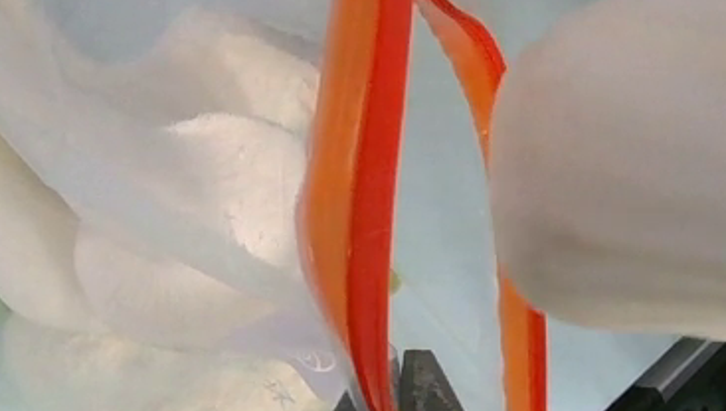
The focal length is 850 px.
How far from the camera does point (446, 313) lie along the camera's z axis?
0.409m

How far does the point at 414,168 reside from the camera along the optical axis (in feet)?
1.331

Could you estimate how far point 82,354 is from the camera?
0.325 m

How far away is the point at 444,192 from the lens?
41.2 centimetres

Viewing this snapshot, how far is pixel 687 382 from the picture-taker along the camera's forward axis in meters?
0.473

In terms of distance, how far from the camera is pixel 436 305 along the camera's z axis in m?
0.406

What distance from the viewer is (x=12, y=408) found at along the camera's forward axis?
31.7 cm

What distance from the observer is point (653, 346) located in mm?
474

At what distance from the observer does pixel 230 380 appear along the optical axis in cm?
34.3
